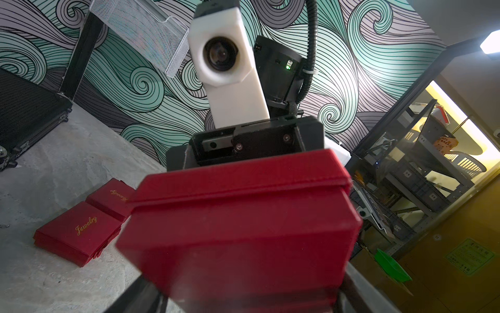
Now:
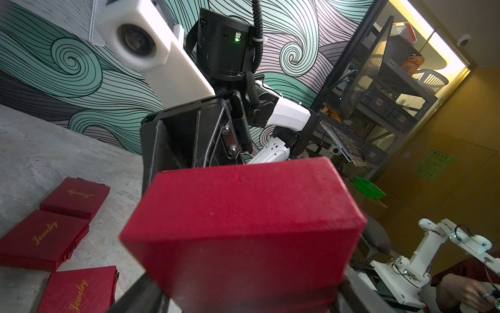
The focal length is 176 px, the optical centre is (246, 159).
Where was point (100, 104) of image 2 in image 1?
[152, 121]
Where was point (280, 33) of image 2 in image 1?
[321, 94]
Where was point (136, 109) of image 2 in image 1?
[179, 131]
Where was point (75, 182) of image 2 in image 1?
[118, 184]
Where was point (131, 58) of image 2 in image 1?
moved
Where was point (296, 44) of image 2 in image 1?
[335, 105]
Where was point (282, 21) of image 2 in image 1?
[325, 85]
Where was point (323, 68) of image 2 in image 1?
[358, 131]
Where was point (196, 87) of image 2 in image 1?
moved
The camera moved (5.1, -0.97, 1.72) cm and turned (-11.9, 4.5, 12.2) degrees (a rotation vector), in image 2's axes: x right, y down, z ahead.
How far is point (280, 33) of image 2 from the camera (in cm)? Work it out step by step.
Match in image 1: (321, 94)
Lens distortion: small, but non-square pixels can throw off triangulation
Estimated depth ≈ 58.8 cm
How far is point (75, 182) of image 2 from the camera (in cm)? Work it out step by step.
Match in image 1: (118, 184)
Lens distortion: small
Corrected for the turn = (118, 184) rotated by (11.9, -4.5, -12.2) degrees = (104, 177)
Shift in x = 104 − 75 = 29 px
Pixels from centre = 104 − 246 = -142 px
Depth = (focal length × move right − pixels from centre × move ahead) ÷ shift = (176 × 5.1 − (-142) × 1.72) ÷ 29 = (897.6 − (-244.24)) ÷ 29 = 1141.84 ÷ 29 = 39.4 cm
